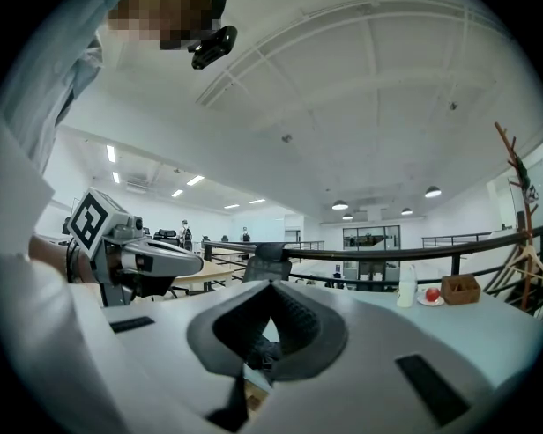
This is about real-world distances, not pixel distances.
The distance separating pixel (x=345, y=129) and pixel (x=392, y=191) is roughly 4.26 meters.
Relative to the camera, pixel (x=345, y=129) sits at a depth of 2.53 meters.
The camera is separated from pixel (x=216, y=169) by 2.24 meters.
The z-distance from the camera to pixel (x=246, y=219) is 6.07 meters.
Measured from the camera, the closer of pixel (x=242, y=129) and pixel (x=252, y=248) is pixel (x=252, y=248).
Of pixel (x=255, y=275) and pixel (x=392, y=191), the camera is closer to pixel (x=255, y=275).
